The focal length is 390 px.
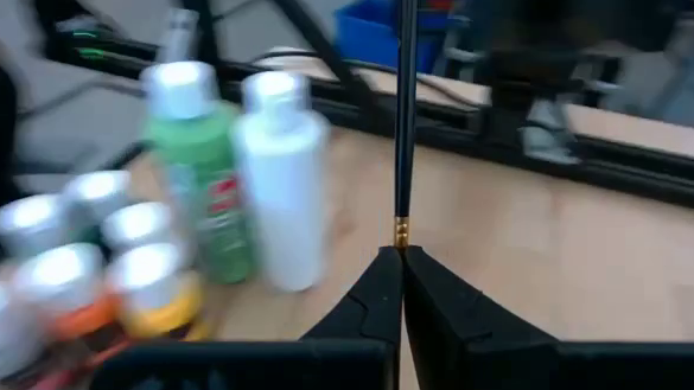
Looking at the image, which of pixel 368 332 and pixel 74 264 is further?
pixel 74 264

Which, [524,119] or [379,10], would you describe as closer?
[524,119]

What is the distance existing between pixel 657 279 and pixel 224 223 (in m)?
0.352

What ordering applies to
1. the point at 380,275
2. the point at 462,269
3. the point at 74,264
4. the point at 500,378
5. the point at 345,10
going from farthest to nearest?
the point at 345,10, the point at 462,269, the point at 74,264, the point at 380,275, the point at 500,378

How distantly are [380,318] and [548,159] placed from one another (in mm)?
397

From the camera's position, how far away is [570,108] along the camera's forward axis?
1.694 ft

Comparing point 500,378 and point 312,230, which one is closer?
point 500,378

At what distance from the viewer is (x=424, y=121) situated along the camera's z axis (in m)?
0.439

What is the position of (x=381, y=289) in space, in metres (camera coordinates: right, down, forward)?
(0.007, 0.019, 0.077)

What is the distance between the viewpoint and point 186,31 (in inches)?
16.98

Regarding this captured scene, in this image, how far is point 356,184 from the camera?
390 millimetres

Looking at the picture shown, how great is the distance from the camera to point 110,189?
23.0 centimetres

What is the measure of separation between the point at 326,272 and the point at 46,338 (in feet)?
0.577

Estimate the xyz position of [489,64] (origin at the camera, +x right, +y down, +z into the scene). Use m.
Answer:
(0.140, -0.128, 0.374)

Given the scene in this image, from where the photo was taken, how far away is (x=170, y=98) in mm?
201

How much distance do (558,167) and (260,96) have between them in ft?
1.100

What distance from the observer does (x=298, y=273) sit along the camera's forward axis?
0.913ft

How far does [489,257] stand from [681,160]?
10.81 inches

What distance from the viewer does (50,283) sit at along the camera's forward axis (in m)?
0.183

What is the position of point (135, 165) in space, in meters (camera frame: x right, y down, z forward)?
(-0.214, -0.030, 0.399)

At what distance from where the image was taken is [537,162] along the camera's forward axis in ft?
1.327

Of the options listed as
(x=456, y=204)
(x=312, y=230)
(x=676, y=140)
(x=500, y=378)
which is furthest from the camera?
(x=676, y=140)

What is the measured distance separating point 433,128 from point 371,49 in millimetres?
1721
